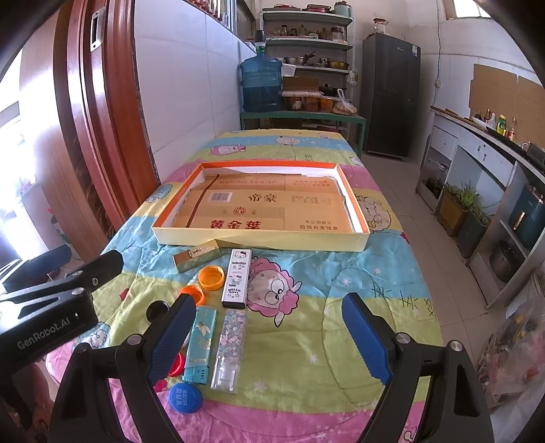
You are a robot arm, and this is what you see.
Give the pixel coordinates of any tray. It may not be in the frame, in which case answer "unknown".
Answer:
<259, 240>
How far is the point at <112, 355> from the point at <425, 185> in cm?
Answer:
Approx. 190.6cm
Which one is farther, camera-wise: the point at <307, 120> or the point at <309, 381>?
Answer:
The point at <307, 120>
